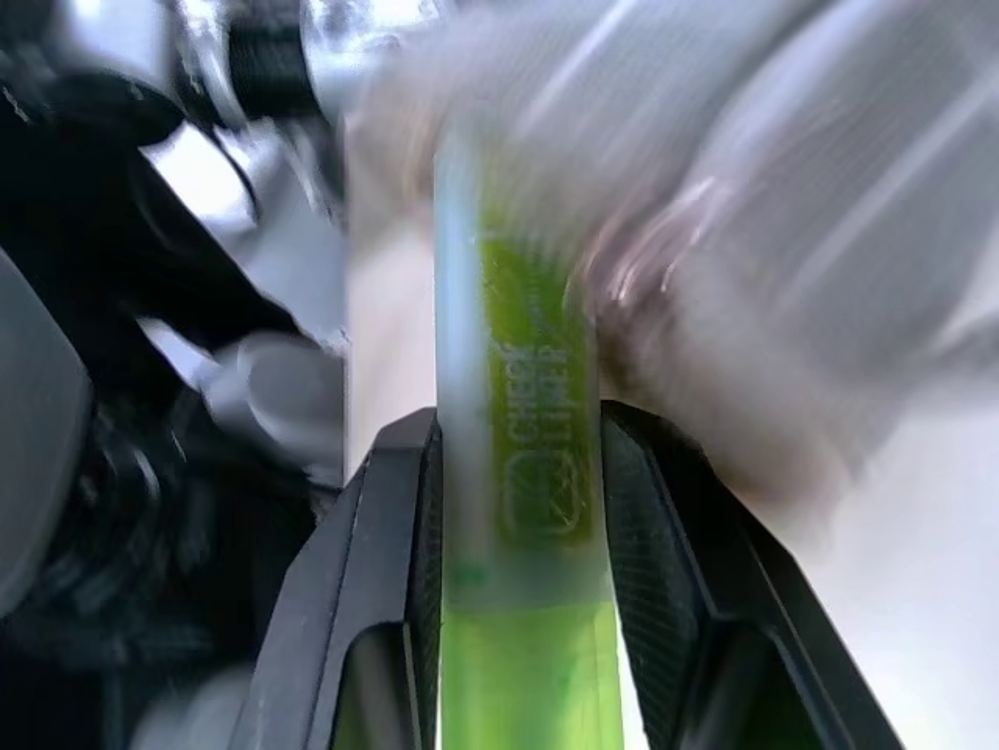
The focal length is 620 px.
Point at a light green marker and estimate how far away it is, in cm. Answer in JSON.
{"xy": [528, 636], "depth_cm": 8.7}
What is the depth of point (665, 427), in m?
0.086
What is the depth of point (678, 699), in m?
0.063
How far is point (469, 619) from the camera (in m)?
0.087
